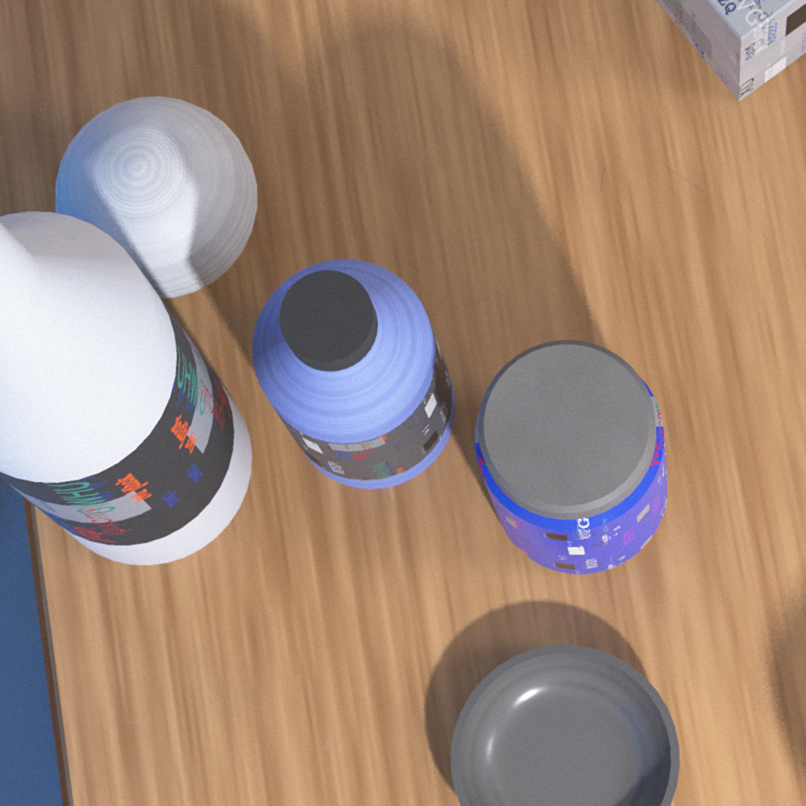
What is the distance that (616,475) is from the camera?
89.3 centimetres

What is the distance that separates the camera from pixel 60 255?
0.81 m

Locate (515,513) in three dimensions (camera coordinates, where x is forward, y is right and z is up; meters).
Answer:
(0.914, 0.036, -0.035)

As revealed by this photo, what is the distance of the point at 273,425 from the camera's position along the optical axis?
40.23 inches

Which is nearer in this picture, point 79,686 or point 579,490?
point 579,490

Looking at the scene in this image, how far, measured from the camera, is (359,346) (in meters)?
0.89

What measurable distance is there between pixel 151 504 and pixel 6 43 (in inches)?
8.95

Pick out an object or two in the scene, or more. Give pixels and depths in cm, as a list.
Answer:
- bottle [355, 372]: 90.8 cm
- ball [163, 189]: 97.2 cm

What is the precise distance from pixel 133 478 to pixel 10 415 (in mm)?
82

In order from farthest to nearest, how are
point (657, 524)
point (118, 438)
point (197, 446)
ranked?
point (657, 524) → point (197, 446) → point (118, 438)

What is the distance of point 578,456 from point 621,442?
1.4cm

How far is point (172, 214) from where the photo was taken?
97.4 centimetres

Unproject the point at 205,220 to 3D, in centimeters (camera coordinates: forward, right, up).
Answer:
(98.0, -6.8, 6.3)

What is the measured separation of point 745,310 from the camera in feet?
3.33

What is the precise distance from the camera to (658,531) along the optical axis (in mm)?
999

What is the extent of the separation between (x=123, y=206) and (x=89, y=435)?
0.527ft

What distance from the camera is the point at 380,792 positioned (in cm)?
98.8

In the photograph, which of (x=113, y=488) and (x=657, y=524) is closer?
(x=113, y=488)
